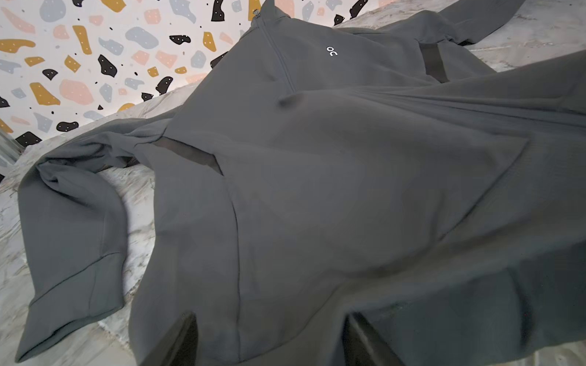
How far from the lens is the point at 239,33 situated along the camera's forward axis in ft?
1.839

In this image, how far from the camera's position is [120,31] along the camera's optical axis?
1.561 ft

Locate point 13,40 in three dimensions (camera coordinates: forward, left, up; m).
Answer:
(0.421, 0.534, 0.257)

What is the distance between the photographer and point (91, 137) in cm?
34.7

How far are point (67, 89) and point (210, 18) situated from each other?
1.138 feet

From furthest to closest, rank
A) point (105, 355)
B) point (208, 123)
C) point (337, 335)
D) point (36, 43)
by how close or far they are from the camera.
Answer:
point (36, 43)
point (208, 123)
point (105, 355)
point (337, 335)

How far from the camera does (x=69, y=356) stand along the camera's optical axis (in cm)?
19.1

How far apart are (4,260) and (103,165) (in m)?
0.163

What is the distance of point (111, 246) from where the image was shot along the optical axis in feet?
0.792

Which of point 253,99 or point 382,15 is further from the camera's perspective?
point 382,15

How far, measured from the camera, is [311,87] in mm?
334

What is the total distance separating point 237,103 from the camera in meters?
0.331

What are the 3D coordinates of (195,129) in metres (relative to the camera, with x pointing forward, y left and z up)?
(0.321, 0.133, 0.067)

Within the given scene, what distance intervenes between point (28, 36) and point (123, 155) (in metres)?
0.350

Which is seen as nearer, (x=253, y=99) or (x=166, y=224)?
(x=166, y=224)

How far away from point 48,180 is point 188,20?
39.5 centimetres

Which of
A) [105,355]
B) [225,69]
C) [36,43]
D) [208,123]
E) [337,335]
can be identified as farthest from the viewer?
[36,43]

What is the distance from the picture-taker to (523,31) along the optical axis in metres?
0.400

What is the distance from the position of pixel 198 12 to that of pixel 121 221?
45.2cm

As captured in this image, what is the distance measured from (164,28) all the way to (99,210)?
0.405m

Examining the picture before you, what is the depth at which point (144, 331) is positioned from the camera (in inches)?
6.87

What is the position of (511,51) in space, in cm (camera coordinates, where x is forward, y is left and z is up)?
(37.1, -29.4, 16.8)

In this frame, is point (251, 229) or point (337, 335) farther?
point (251, 229)
